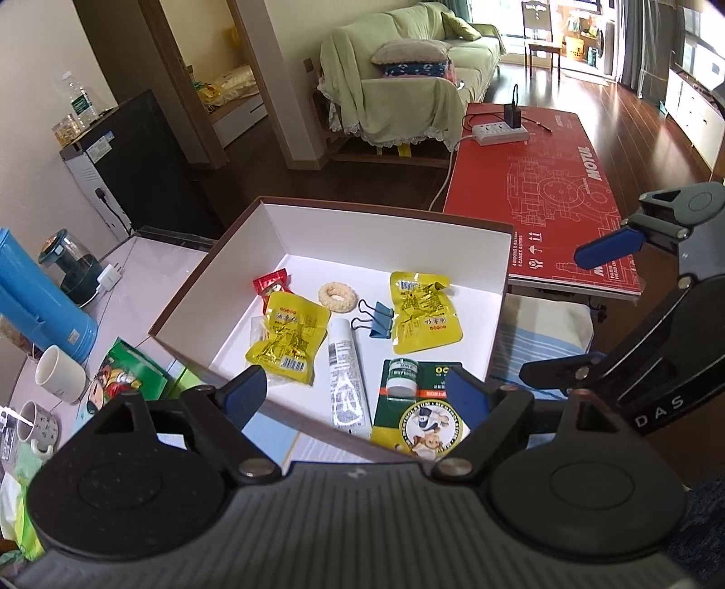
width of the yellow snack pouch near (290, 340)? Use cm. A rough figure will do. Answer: Approximately 7 cm.
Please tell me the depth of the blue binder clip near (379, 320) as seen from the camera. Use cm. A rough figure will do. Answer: Maybe 41 cm.
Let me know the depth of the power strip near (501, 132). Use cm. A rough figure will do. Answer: It's 78 cm away.
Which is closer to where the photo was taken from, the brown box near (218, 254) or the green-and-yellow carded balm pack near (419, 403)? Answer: The green-and-yellow carded balm pack, I think.
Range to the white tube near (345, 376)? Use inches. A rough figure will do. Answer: Roughly 14 in.
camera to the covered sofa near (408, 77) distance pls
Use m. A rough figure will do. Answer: 1.54 m, roughly.
